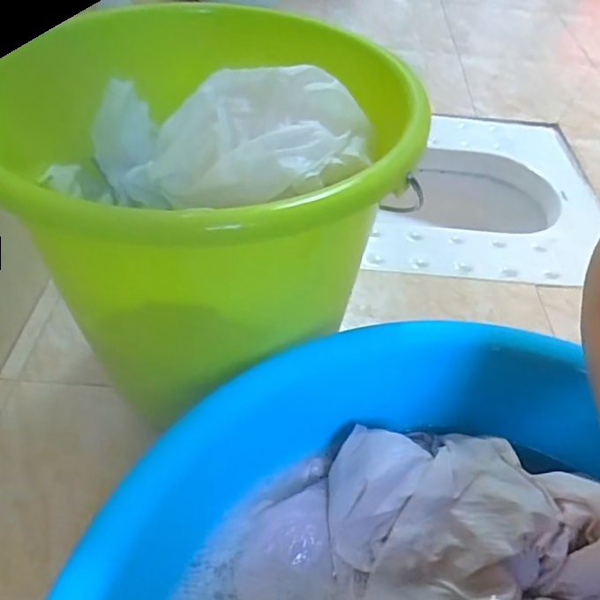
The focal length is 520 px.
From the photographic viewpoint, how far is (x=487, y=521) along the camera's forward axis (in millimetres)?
353

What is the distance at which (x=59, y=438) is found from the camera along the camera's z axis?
0.492m

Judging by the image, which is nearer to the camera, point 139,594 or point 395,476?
point 139,594

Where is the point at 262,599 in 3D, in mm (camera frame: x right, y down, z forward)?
(-25, 202, 349)

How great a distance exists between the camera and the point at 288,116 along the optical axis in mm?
387

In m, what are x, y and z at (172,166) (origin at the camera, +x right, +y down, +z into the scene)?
(-0.104, -0.109, 0.421)

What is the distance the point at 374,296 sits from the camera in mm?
650

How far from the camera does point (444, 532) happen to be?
360 mm

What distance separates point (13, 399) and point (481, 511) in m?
0.445

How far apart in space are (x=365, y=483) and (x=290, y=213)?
20.5 cm

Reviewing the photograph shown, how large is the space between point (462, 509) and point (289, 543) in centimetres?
12.4

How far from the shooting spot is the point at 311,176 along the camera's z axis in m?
0.383

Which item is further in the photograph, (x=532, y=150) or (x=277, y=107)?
(x=532, y=150)

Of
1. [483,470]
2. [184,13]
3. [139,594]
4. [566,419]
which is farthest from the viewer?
[184,13]

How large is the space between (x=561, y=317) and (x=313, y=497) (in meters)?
0.432

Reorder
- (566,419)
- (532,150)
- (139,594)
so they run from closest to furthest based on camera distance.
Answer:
(139,594), (566,419), (532,150)

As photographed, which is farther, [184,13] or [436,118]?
[436,118]

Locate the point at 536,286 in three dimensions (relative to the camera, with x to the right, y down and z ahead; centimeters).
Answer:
(31.5, -1.8, 68.8)

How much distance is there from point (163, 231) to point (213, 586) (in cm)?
24.3

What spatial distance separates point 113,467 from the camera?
47.2 centimetres

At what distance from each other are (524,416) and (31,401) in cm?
46.1

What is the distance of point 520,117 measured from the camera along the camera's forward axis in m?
0.999

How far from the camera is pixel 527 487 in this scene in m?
0.362
